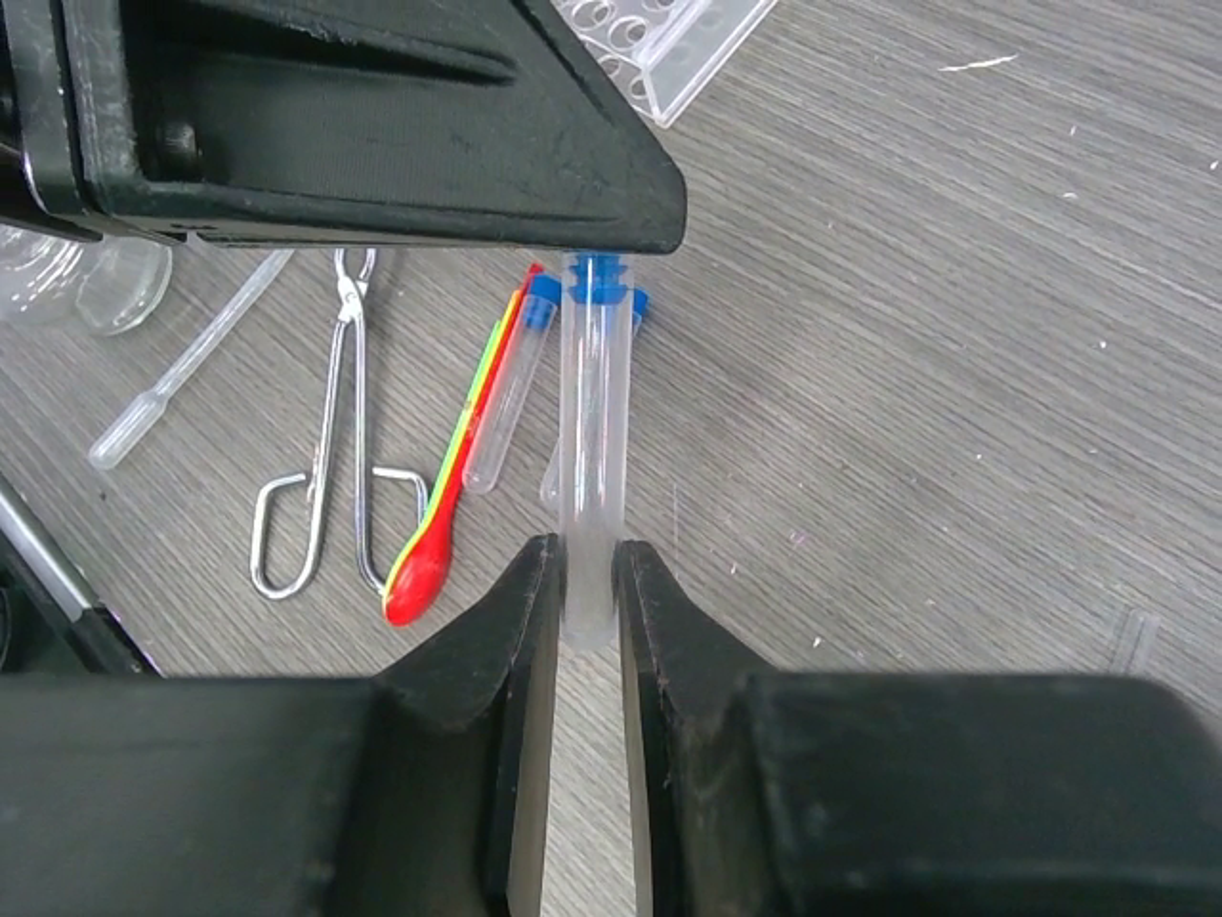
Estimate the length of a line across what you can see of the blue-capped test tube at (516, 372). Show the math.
Real size: about 8.5 cm
Endpoints: (474, 491), (551, 275)
Size in the image = sqrt((551 - 474)^2 + (491 - 275)^2) = 229 px
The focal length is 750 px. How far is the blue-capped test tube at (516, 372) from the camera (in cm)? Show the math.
Distance = focal length * real size / size in the image = 750 * 8.5 / 229 = 27.8 cm
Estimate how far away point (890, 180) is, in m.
0.266
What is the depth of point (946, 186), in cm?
26.1
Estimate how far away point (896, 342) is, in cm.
25.2
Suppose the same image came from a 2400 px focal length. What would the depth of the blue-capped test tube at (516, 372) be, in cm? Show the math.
Distance = focal length * real size / size in the image = 2400 * 8.5 / 229 = 89.1 cm
